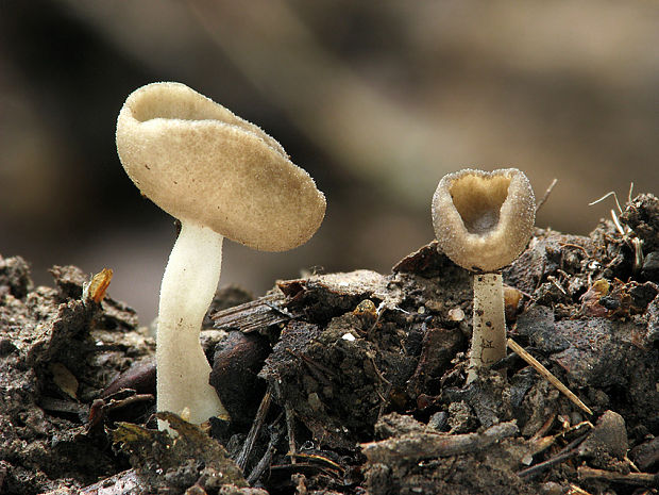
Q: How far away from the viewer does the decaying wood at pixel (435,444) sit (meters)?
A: 0.10 meters
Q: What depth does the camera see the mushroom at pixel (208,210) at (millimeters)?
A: 106 millimeters
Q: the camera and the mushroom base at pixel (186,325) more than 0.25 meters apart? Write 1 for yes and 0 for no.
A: 0
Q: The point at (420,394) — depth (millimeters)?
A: 110 millimeters
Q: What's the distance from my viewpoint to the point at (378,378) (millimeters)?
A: 110 millimeters
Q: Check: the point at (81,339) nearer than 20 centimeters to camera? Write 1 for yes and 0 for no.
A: 1
